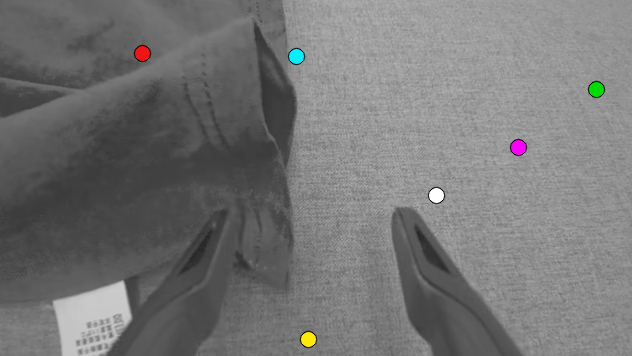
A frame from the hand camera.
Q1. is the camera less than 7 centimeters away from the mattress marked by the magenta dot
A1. no

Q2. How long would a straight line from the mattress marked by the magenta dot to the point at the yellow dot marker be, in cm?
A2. around 12.3 centimeters

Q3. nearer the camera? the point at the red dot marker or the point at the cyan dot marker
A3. the point at the red dot marker

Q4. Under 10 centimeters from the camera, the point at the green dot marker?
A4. no

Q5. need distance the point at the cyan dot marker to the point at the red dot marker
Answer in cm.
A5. around 6.7 centimeters

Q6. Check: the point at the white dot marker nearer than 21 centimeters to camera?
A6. yes

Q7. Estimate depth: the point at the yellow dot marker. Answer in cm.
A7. around 12.6 centimeters

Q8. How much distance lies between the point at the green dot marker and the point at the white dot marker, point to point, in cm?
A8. around 12.0 centimeters

